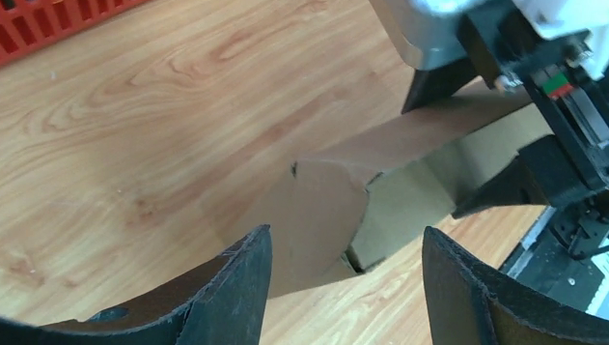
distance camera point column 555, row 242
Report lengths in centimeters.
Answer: 47.8 cm
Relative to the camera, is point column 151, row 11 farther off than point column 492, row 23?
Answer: Yes
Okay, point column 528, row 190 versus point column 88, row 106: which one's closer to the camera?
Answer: Point column 528, row 190
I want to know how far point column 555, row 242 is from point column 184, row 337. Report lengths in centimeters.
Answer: 52.6 cm
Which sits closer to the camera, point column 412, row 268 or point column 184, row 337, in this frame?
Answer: Point column 184, row 337
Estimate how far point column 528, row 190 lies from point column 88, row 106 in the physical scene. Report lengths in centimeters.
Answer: 35.1 cm
